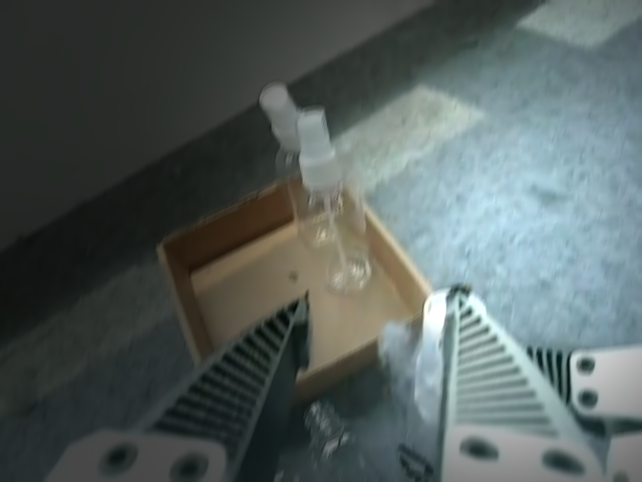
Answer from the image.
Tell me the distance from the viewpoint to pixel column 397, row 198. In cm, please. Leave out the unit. 38.6
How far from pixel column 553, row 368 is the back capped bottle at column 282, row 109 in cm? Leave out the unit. 18.6
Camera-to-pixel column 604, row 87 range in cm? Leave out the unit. 42.1
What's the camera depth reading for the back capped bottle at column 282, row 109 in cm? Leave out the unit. 25.7
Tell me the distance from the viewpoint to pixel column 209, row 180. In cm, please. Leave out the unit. 44.2
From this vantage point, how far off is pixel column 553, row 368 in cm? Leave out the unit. 14.7
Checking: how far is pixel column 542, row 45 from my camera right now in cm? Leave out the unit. 47.5
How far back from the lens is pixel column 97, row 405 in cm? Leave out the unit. 32.3
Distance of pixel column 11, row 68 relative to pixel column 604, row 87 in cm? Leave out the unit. 50.9
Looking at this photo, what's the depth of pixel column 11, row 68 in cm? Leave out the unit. 35.2
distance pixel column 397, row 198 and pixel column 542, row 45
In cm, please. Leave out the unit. 25.1
